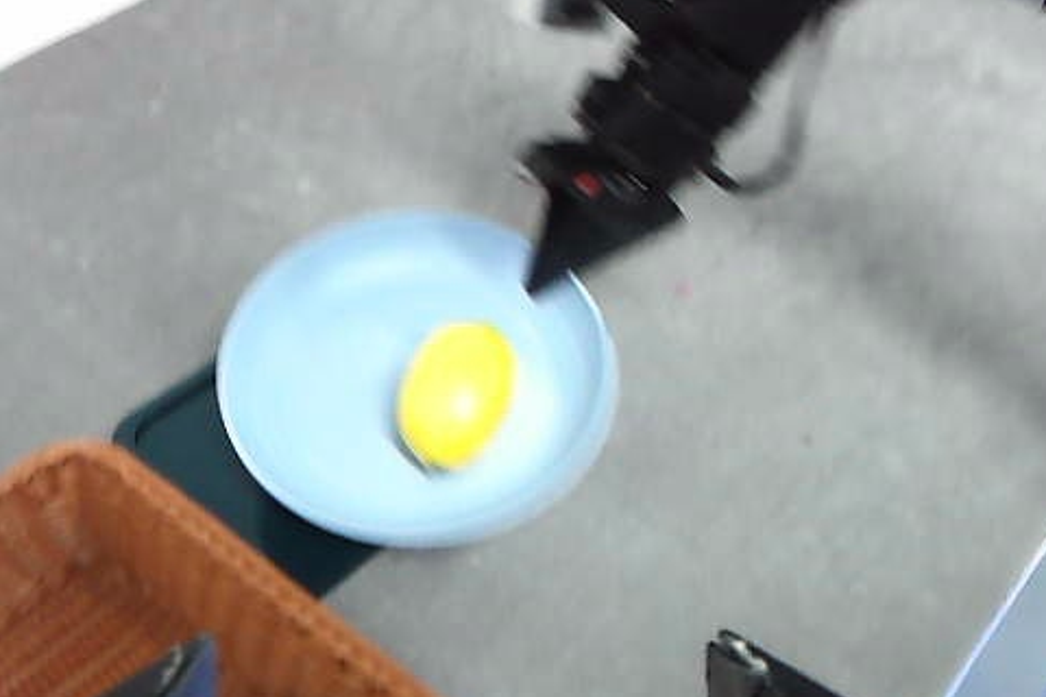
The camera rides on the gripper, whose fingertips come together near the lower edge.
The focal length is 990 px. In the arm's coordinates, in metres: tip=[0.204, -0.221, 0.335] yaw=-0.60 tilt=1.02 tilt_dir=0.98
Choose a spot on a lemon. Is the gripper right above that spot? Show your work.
Lemon: at (460, 377)
Where the gripper would land: below the image
Offset right in the image ≈ -0.006 m
Offset up in the image ≈ 0.306 m
Image right, in the arm's axes = (cos(yaw), sin(yaw)) = (cos(-0.60), sin(-0.60)) = (0.825, -0.565)
Image up, in the arm's axes = (-sin(yaw), cos(yaw)) = (0.565, 0.825)
Move = offset right × image right + offset up × image up = -0.006 × (0.825, -0.565) + 0.306 × (0.565, 0.825) = (0.168, 0.256) m
Target = tip + move = (0.204, -0.221) + (0.168, 0.256) = (0.372, 0.035) m
Length of the move = √(0.168² + 0.256²) = 0.306 m
Lined up (within 0.02 m)? 0.306 ≥ 0.02, so no
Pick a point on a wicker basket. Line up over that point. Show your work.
Wicker basket: at (53, 584)
Where the gripper would land: below the image
Offset right in the image ≈ -0.213 m
Offset up in the image ≈ 0.203 m
Image right, in the arm's axes = (cos(yaw), sin(yaw)) = (cos(-0.60), sin(-0.60)) = (0.825, -0.565)
Image up, in the arm's axes = (-sin(yaw), cos(yaw)) = (0.565, 0.825)
Move = offset right × image right + offset up × image up = -0.213 × (0.825, -0.565) + 0.203 × (0.565, 0.825) = (-0.061, 0.288) m
Target = tip + move = (0.204, -0.221) + (-0.061, 0.288) = (0.143, 0.067) m
Length of the move = √((-0.061)² + 0.288²) = 0.294 m
Lined up to begin with (within 0.02 m)? 0.294 ≥ 0.02, so no
